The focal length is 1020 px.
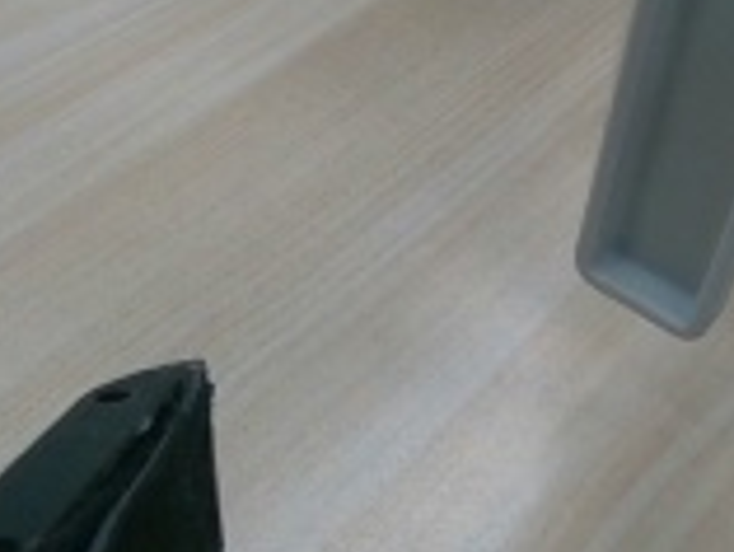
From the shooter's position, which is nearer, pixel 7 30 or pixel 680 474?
pixel 680 474

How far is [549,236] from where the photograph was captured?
0.181 metres

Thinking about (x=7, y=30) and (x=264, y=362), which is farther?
(x=7, y=30)

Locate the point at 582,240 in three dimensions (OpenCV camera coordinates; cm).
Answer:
(3.0, -0.5, 14.0)

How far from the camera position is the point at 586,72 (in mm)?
211

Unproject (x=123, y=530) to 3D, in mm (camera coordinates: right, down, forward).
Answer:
(-17, 19, 75)

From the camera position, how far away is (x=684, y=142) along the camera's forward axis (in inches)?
4.87

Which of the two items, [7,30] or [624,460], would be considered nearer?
[624,460]

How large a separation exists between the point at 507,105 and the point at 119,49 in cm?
7.9

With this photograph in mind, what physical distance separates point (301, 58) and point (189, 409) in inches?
5.31

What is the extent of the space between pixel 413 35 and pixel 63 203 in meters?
0.080

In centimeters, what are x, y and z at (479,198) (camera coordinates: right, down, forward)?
(2.1, -1.4, 18.7)

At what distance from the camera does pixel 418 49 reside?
0.706 feet

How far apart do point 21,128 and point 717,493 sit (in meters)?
0.142

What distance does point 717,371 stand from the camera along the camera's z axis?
16.1cm

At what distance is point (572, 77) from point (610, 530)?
0.102 meters

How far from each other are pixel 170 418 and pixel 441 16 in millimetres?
155

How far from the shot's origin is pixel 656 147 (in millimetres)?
127

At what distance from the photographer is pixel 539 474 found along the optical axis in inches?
5.92

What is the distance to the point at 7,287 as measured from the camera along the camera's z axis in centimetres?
17.6

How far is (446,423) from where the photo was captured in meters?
0.157
